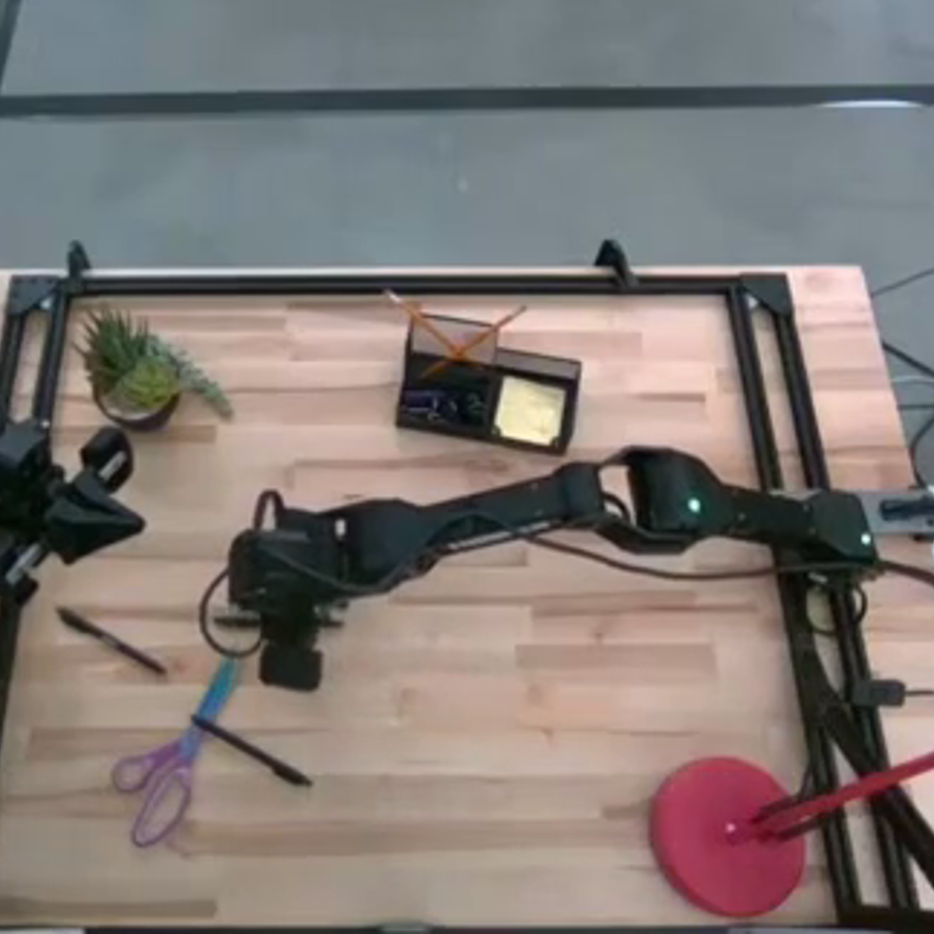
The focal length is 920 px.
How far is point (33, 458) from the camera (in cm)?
78.8
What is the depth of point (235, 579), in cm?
84.3
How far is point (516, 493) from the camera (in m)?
0.770
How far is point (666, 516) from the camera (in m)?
0.755
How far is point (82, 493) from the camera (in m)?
0.807
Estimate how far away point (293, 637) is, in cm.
92.7
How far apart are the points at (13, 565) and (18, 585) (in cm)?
2.7
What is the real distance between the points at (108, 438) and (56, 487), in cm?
6.5
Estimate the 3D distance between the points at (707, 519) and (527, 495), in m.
0.153
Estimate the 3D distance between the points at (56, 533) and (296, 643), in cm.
27.0
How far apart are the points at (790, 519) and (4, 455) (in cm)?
70.6
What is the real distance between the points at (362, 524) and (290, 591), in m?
0.094
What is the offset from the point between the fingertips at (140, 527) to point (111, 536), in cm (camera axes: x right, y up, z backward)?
-2.6, -0.8, -0.4
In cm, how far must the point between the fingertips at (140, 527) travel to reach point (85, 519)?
4.8
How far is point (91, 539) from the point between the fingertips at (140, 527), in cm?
4.9
